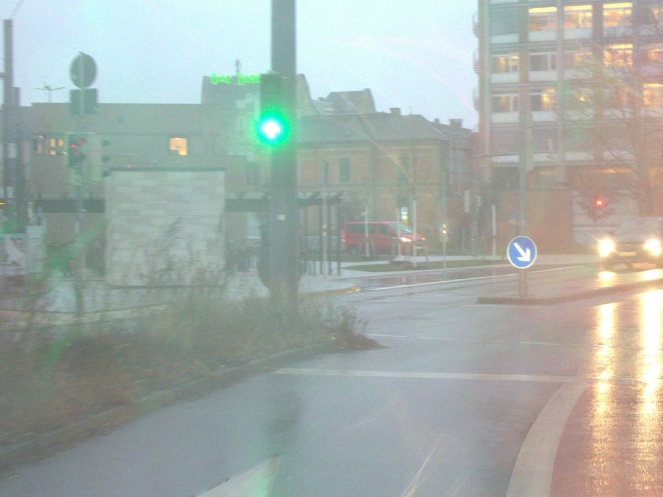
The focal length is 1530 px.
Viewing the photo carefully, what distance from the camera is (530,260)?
28279mm

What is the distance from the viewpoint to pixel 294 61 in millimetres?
18333

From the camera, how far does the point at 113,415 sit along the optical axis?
11.1m

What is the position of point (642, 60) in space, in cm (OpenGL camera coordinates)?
(567, 341, -2778)

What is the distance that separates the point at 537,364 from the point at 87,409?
18.3 m

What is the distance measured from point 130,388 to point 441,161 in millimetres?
16989

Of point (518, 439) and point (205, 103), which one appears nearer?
point (518, 439)

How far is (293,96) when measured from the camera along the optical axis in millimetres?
18293

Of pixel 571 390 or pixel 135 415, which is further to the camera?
pixel 571 390

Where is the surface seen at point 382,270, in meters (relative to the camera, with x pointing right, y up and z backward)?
(0.95, -0.41, -28.44)

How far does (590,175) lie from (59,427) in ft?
63.1

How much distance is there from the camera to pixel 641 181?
27.9m

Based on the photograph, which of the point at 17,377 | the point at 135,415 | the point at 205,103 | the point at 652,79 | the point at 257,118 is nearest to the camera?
the point at 17,377

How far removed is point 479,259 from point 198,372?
15324 millimetres

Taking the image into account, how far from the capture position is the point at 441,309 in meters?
28.4

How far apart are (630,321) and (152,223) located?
517 inches

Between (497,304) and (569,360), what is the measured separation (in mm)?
1666

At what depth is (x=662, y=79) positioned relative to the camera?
27736 mm

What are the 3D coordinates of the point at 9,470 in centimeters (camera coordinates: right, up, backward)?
(-186, -128, -887)

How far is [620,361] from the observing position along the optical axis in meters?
27.9

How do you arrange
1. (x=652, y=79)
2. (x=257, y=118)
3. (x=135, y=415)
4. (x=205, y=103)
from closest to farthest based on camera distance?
(x=135, y=415) → (x=257, y=118) → (x=652, y=79) → (x=205, y=103)

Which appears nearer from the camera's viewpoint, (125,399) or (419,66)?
(125,399)

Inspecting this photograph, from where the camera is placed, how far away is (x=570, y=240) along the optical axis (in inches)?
1106
